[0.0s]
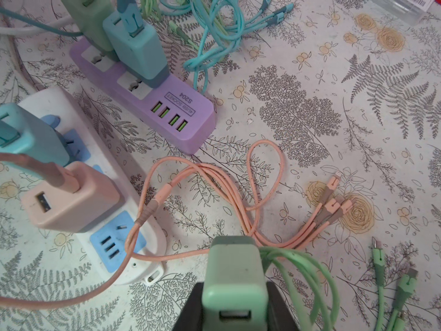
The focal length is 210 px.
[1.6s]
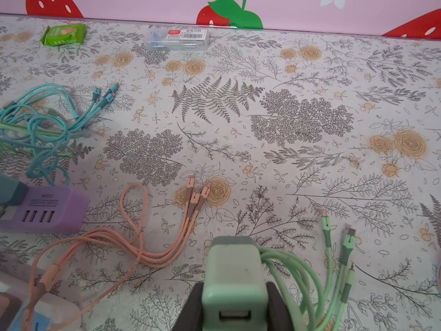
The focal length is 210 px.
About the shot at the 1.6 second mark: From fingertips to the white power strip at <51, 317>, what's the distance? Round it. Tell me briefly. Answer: About 0.22 m from the white power strip at <51, 317>.
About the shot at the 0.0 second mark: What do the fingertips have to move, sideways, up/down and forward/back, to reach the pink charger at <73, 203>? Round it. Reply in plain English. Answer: Looks like 0.10 m to the left, 0.02 m up and 0.05 m forward.
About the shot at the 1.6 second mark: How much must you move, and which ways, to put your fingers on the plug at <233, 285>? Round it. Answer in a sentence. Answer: It's 0.00 m to the right, 0.02 m up and 0.01 m back.
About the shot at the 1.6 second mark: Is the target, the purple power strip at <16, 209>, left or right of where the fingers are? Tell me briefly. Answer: Looks like left.
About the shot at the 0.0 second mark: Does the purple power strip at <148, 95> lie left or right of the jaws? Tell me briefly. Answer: Left!
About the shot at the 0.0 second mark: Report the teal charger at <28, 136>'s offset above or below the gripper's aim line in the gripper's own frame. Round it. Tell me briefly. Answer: About 0.05 m up.
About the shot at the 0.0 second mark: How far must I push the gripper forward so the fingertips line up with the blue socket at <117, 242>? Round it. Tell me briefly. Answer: 0.07 m ahead.
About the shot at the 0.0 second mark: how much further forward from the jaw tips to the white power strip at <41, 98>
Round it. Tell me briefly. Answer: 0.15 m.
